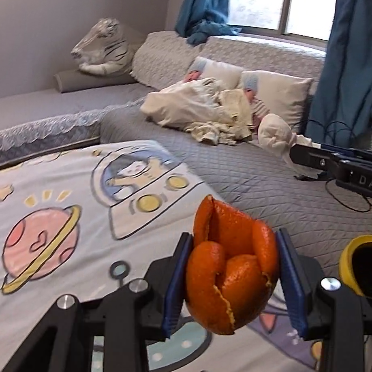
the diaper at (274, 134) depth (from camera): 9 in
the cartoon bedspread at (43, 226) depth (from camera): 15 in
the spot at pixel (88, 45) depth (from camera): 67 in
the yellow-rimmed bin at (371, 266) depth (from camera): 17 in
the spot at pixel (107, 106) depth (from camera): 57 in
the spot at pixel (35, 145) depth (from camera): 46 in
